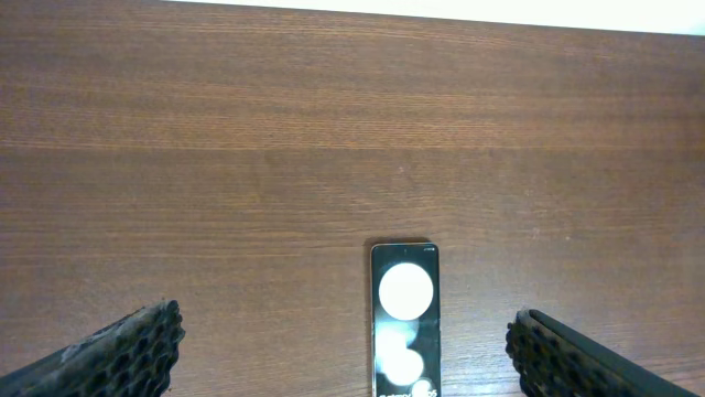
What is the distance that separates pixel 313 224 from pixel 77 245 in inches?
8.42

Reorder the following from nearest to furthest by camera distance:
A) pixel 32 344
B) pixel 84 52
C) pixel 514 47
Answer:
pixel 32 344 < pixel 84 52 < pixel 514 47

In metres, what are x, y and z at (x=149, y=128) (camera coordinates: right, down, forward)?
(-0.194, -0.067, 0.338)

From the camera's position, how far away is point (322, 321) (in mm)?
352

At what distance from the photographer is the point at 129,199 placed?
1.086 ft

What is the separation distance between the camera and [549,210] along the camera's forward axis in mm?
404

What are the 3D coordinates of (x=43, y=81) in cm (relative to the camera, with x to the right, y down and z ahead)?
(-28.5, -10.9, 32.6)

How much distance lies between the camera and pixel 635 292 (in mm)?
416

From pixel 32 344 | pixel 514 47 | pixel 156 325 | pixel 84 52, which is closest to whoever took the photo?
pixel 156 325

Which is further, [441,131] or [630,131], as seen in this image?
[630,131]

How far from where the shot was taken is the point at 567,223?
1.336 feet

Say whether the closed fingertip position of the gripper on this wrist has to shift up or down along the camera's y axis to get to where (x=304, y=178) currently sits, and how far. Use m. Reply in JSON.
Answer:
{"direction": "up", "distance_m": 0.055}

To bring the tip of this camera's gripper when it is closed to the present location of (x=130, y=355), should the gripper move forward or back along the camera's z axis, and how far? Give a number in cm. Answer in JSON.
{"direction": "back", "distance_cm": 2.0}

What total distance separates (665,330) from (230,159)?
53.1 cm

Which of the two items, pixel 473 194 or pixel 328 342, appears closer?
pixel 328 342

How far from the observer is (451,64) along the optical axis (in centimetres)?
39.7

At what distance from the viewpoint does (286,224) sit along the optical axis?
1.160 feet

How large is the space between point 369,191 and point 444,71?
160 mm

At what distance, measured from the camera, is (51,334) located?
0.312m

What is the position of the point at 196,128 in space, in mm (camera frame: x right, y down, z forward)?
(-152, -69, 346)

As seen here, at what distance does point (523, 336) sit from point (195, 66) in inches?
14.36

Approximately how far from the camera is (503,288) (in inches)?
15.26

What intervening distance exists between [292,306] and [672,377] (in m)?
0.450

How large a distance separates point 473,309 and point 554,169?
0.612 ft

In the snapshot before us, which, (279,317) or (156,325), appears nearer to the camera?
(156,325)

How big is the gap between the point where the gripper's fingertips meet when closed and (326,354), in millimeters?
283

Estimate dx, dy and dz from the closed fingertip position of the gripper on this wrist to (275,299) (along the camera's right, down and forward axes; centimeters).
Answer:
(-7.4, 6.3, 25.1)
